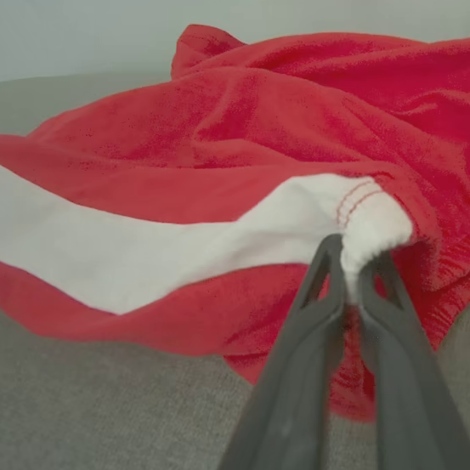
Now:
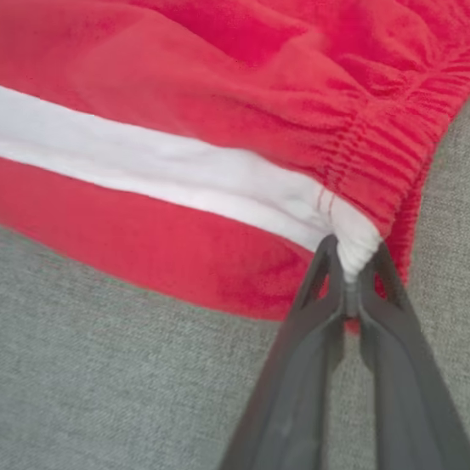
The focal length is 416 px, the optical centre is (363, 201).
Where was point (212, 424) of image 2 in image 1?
out of view
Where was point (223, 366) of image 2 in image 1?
out of view
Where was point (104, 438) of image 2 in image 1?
out of view
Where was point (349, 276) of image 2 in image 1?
on the gripper
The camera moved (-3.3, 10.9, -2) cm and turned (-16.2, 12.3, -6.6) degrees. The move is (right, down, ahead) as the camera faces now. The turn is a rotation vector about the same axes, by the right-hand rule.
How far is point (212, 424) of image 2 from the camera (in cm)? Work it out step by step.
Match in image 1: out of view, so can't triangulate
Depth ≈ 11.6 cm
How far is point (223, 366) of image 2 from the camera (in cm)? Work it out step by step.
Match in image 1: out of view, so can't triangulate
Depth ≈ 12.0 cm
